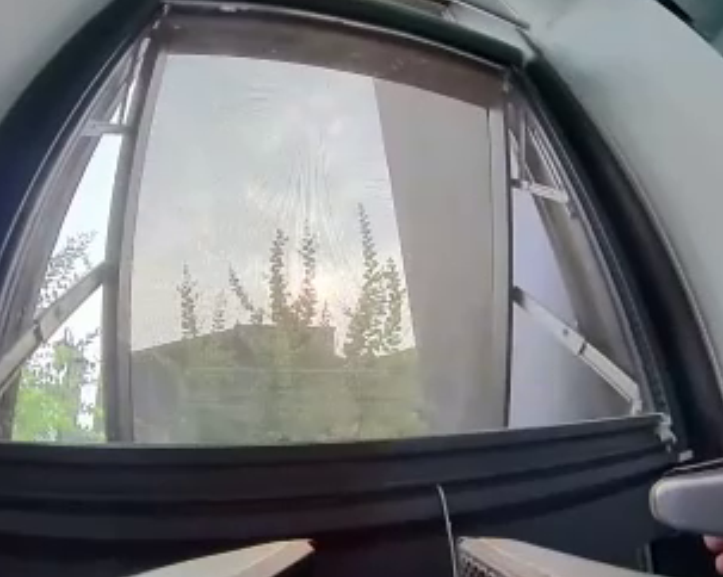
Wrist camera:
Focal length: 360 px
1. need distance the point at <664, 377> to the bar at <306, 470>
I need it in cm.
42.0
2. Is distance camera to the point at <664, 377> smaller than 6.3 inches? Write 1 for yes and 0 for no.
0
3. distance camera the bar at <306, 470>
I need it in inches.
8.2
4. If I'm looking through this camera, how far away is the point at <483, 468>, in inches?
9.2
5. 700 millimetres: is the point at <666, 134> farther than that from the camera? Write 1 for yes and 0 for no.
0
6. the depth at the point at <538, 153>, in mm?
628
